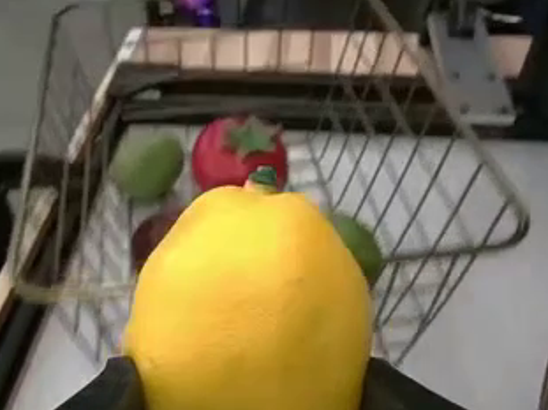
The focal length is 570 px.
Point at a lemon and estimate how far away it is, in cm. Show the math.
Pixel: (249, 335)
Edges: (123, 345), (361, 386)
Size in the image = √((361 - 123)² + (386 - 345)²) = 242 px
Actual size ≈ 4.1 cm
Depth = focal length · actual size / size in the image = 570 · 4.1 / 242 = 9.7 cm
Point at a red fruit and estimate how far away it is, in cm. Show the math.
Pixel: (236, 148)
Edges: (192, 155), (283, 151)
Size in the image = √((283 - 192)² + (155 - 151)²) = 91 px
Actual size ≈ 6.4 cm
Depth = focal length · actual size / size in the image = 570 · 6.4 / 91 = 40.1 cm
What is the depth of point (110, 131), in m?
0.487
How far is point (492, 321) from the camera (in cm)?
35.1
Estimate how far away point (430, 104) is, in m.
0.487
